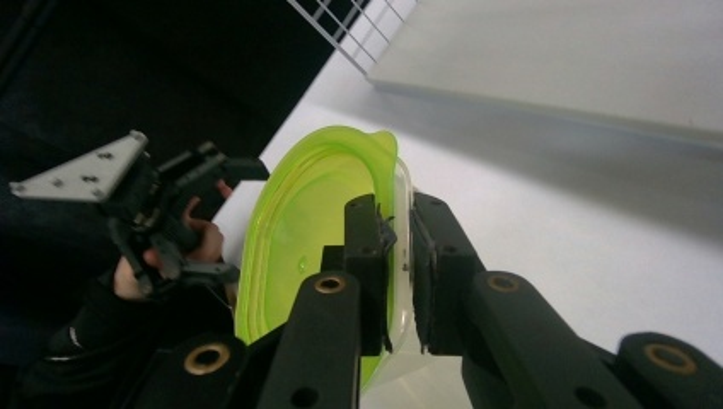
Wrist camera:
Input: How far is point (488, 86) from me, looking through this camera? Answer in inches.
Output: 9.7 in.
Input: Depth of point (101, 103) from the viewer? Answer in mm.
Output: 1031 mm.
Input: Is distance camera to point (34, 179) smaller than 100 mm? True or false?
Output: False.
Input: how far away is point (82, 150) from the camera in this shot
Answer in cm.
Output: 104.1 cm.
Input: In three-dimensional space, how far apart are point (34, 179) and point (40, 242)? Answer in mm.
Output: 1055 mm.
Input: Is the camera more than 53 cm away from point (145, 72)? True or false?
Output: True.
